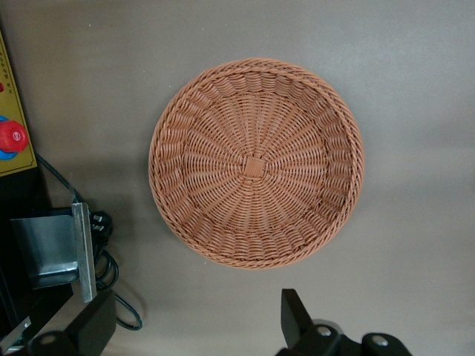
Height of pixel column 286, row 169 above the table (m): 0.015
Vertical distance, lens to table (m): 0.439
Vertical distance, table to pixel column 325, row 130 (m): 0.025
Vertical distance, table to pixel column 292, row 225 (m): 0.021
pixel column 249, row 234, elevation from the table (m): 0.017
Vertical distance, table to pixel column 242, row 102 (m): 0.015
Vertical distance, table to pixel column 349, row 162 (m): 0.053
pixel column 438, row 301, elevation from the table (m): 0.000
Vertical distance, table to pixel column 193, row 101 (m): 0.043
